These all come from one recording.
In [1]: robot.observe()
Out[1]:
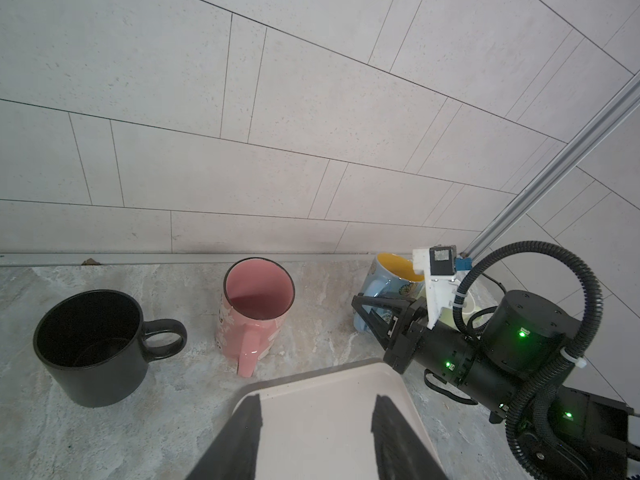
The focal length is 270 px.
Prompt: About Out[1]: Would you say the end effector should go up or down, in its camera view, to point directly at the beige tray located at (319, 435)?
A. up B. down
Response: B

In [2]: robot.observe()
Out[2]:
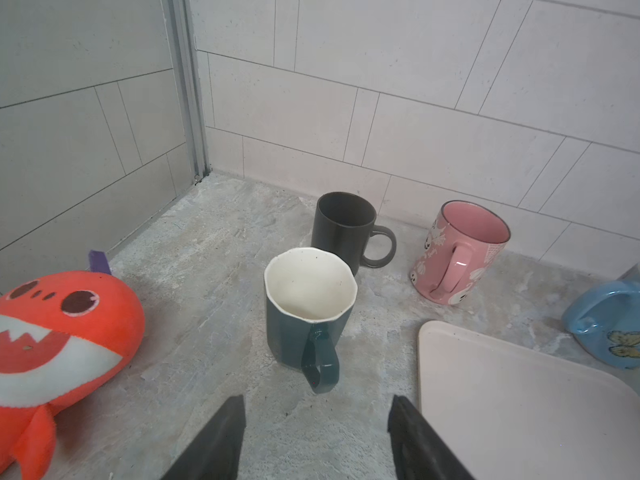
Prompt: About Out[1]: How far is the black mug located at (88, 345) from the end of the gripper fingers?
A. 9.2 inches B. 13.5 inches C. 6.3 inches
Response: B

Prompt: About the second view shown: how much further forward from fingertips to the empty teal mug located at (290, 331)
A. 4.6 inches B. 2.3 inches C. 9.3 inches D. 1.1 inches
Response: A

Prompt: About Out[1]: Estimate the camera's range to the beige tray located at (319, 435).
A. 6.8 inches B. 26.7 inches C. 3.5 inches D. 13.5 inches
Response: D

